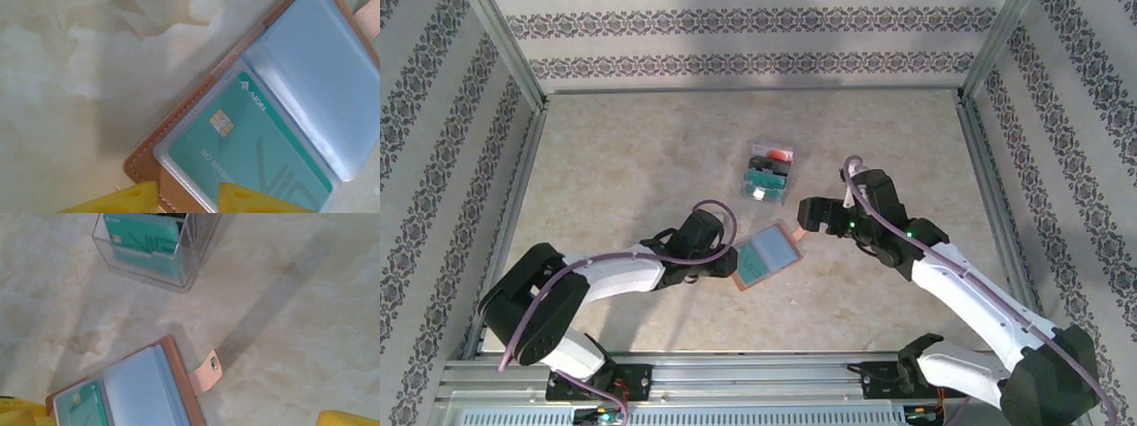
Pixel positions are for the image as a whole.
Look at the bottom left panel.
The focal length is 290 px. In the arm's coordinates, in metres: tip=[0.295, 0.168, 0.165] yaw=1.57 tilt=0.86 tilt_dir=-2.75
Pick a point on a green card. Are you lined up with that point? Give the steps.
Green card: at (142, 242)
Where the gripper would land if lowered straight down: (255, 417)
Offset right in the picture ≈ -0.085 m
Offset up in the picture ≈ 0.161 m
Picture right, in the arm's axes = (cos(yaw), sin(yaw)) = (cos(1.57), sin(1.57)) = (0.001, 1.000)
Picture up, in the arm's axes = (-sin(yaw), cos(yaw)) = (-1.000, 0.001)
Move = offset right × picture right + offset up × picture up = -0.085 × (0.001, 1.000) + 0.161 × (-1.000, 0.001) = (-0.161, -0.085) m
Goal = tip + move = (0.295, 0.168) + (-0.161, -0.085) = (0.134, 0.083) m
Length of the move = √((-0.161)² + (-0.085)²) = 0.182 m
Lined up (within 0.02 m)? 0.182 ≥ 0.02, so no
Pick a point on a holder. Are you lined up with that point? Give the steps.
Holder: at (138, 419)
Where the gripper would land if lowered straight down: (255, 417)
Offset right in the picture ≈ -0.101 m
Offset up in the picture ≈ -0.002 m
Picture right, in the arm's axes = (cos(yaw), sin(yaw)) = (cos(1.57), sin(1.57)) = (0.001, 1.000)
Picture up, in the arm's axes = (-sin(yaw), cos(yaw)) = (-1.000, 0.001)
Move = offset right × picture right + offset up × picture up = -0.101 × (0.001, 1.000) + (-0.002) × (-1.000, 0.001) = (0.002, -0.101) m
Goal = tip + move = (0.295, 0.168) + (0.002, -0.101) = (0.297, 0.067) m
Length of the move = √(0.002² + (-0.101)²) = 0.101 m
Lined up (within 0.02 m)? 0.101 ≥ 0.02, so no
